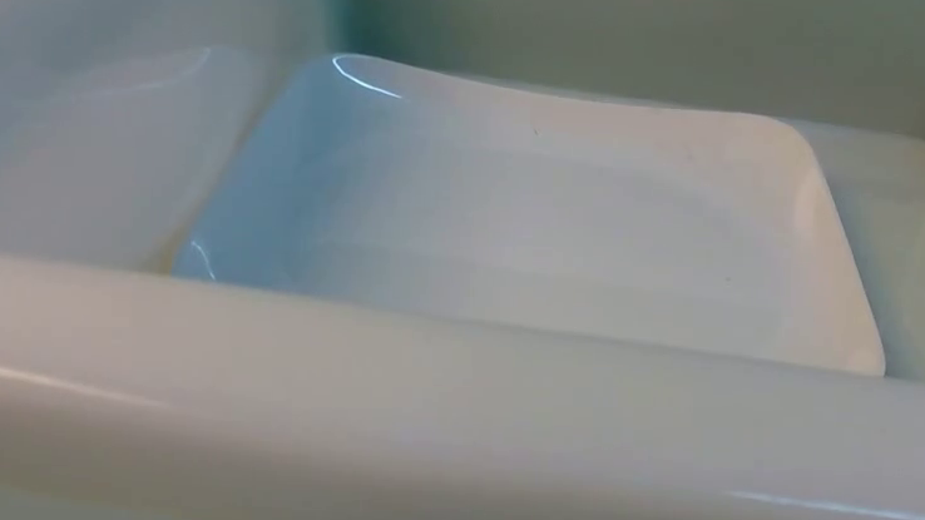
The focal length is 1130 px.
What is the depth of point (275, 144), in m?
0.447
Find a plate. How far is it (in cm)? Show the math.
Position in the image: (554, 228)
Endpoints: (235, 162), (851, 255)
Span in pixels = sqrt((851 - 235)**2 + (255 - 162)**2) = 623 px
Real span ~ 24.9 cm
Distance = focal length * real span / span in pixels = 1130 * 24.9 / 623 = 45.2 cm
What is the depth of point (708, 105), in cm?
56.5
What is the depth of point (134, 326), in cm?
13.4
